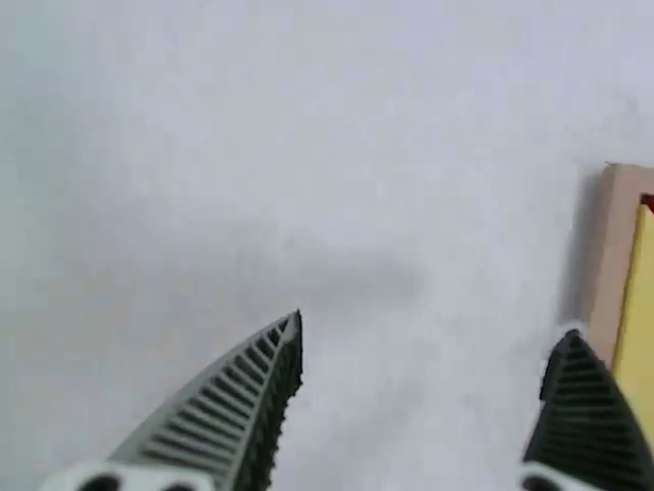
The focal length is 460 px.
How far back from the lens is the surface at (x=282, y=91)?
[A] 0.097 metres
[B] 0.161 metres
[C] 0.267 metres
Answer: [B]
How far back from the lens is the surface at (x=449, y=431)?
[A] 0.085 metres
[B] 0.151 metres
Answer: [B]
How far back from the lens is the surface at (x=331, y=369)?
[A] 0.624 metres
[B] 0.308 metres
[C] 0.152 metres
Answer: [C]
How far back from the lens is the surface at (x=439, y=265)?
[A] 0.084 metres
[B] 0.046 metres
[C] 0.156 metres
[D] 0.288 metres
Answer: [C]
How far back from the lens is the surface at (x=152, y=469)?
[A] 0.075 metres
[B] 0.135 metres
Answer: [A]
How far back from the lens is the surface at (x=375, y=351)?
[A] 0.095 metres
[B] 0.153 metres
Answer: [B]
